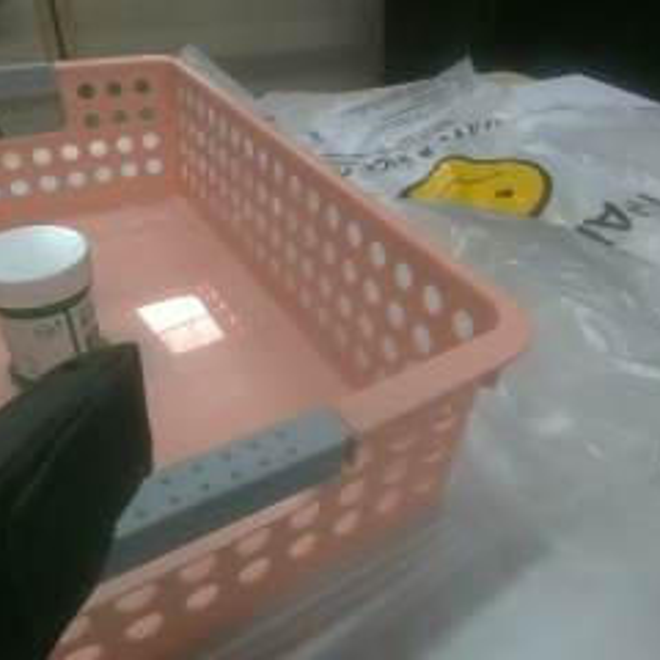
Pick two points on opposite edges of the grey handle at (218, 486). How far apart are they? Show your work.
Real size: about 1.4 cm
Endpoints: (203, 455), (235, 522)
Apparent size = sqrt((235 - 203)^2 + (522 - 455)^2) = 74 px
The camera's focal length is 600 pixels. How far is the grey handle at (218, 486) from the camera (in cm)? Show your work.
Depth = focal length * real size / apparent size = 600 * 1.4 / 74 = 11.4 cm
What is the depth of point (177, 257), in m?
0.321
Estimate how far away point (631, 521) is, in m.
0.212
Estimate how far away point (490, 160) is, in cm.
42.1
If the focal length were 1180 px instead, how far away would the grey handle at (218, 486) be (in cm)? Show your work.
Depth = focal length * real size / apparent size = 1180 * 1.4 / 74 = 22.3 cm
